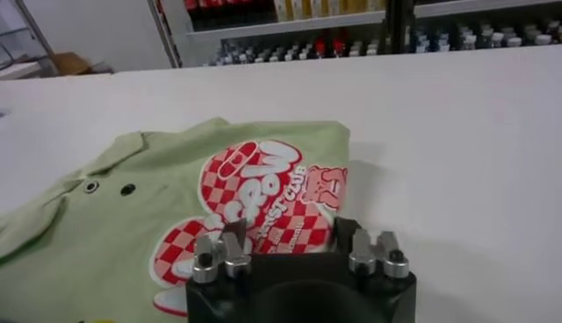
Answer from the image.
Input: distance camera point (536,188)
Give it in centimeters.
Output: 24
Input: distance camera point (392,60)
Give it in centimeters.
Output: 47
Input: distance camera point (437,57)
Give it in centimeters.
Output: 45
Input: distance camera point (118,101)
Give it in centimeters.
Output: 52
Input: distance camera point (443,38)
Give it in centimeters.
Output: 118
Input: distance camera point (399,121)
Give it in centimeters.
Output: 34
